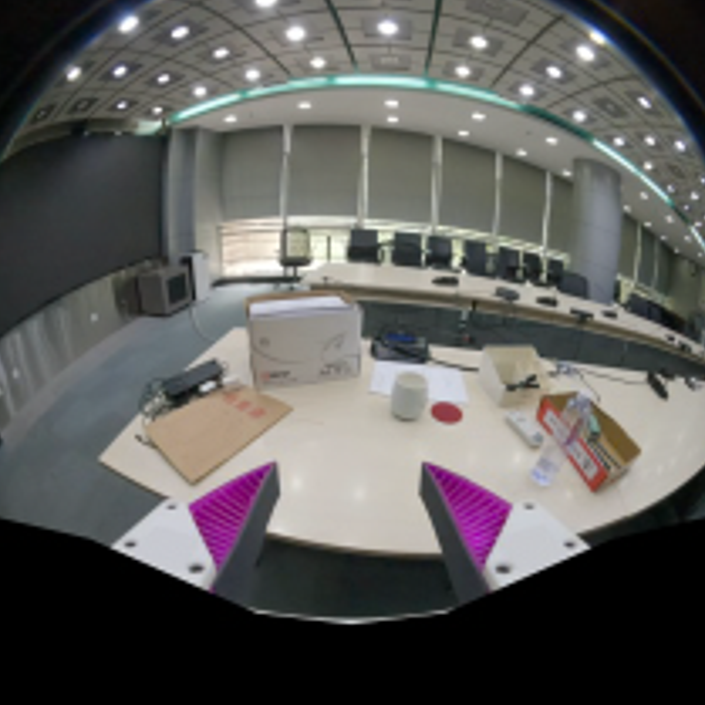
Do you have the cup in sight?
yes

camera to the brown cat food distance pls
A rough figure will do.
I can't tell, because I don't see any brown cat food.

